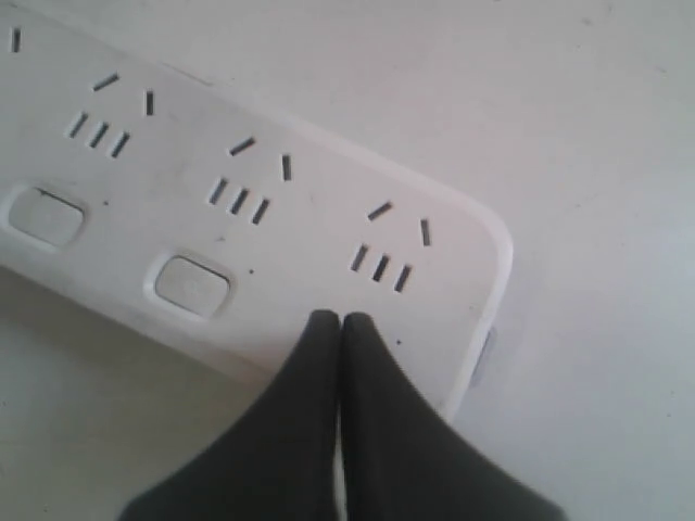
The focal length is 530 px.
depth to the spot at pixel (256, 251): 5.4 in
the spot at pixel (124, 411)/the spot at pixel (113, 155) farther from lens: the spot at pixel (124, 411)
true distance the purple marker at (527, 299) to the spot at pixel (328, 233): can't see any purple marker
strip in view: yes
